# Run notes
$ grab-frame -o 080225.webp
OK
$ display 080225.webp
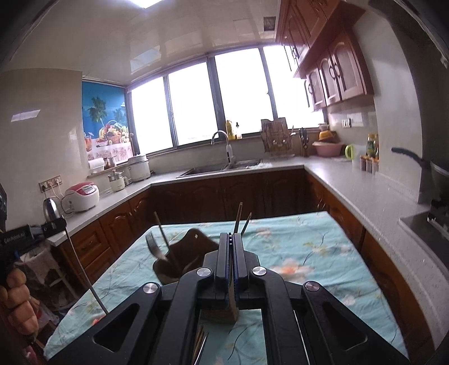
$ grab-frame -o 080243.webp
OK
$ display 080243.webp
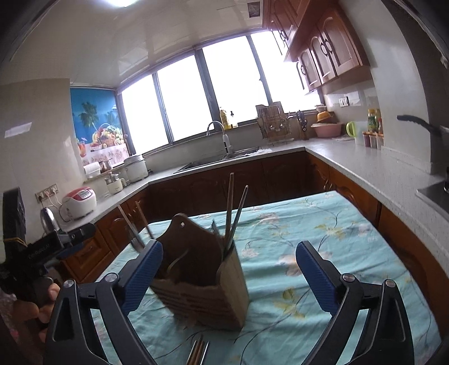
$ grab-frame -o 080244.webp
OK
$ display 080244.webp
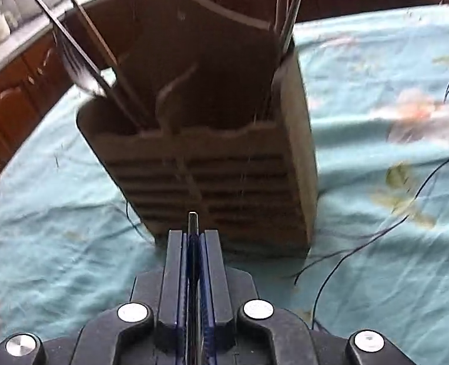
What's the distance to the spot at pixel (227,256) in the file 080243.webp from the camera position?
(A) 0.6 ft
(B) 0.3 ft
A
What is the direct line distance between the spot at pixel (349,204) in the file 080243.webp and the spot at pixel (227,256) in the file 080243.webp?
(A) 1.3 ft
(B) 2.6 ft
A
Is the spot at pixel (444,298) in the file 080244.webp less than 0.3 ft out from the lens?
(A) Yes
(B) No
B
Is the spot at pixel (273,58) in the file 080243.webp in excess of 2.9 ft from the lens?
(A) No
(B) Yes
B
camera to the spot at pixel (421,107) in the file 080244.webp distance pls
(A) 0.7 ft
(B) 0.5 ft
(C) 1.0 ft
C
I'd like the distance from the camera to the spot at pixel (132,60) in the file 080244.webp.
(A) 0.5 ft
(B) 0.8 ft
B
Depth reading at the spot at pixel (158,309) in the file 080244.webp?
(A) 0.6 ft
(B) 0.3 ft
B
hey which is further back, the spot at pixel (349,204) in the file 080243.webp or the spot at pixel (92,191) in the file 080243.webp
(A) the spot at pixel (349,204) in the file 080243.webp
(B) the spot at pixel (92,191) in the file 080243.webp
B
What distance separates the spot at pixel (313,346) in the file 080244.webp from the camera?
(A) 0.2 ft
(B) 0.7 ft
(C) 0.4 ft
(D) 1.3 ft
A
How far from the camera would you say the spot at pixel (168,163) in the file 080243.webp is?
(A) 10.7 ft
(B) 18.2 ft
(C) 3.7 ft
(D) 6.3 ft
D
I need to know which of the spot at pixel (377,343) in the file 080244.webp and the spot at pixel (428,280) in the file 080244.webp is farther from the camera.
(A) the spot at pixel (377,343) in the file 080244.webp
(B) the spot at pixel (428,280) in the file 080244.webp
B
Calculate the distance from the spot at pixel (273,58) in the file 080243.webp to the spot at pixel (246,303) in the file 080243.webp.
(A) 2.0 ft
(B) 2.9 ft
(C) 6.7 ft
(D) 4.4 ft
C
